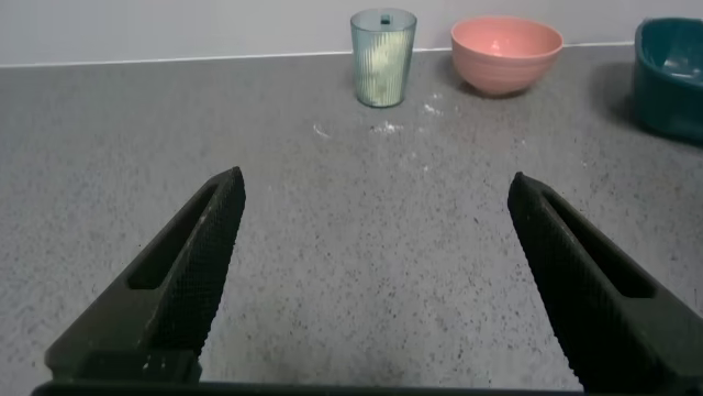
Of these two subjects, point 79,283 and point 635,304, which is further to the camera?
point 79,283

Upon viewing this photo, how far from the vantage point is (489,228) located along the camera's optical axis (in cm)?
33.9

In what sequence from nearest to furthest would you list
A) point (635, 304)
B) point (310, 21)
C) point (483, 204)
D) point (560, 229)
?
point (635, 304) < point (560, 229) < point (483, 204) < point (310, 21)

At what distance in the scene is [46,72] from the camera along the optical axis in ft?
2.10

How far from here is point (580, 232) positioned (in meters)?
0.09

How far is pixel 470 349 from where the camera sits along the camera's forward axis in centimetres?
26.0

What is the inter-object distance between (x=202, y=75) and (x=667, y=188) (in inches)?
25.81

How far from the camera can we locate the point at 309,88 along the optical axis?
0.55 meters

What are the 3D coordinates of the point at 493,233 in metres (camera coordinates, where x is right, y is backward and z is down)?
(0.141, -0.335, 0.035)

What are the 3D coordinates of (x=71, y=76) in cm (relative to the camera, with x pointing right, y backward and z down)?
(-48.4, -62.3, -21.3)

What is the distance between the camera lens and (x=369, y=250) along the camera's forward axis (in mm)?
327

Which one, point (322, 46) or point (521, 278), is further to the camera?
point (322, 46)

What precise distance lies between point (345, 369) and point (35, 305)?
0.882ft

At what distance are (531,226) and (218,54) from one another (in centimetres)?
67.0

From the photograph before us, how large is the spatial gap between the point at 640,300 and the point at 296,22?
640 millimetres

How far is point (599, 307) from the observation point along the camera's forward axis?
0.08m

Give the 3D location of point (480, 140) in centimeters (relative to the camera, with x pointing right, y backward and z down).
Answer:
(16.8, -43.8, -7.0)

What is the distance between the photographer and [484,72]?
465 mm

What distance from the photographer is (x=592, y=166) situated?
39.5 centimetres

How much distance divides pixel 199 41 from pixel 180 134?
0.831ft

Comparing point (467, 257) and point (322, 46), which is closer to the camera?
point (467, 257)

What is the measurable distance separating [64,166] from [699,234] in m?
0.69

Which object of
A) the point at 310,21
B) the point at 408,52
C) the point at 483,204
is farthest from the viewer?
the point at 310,21
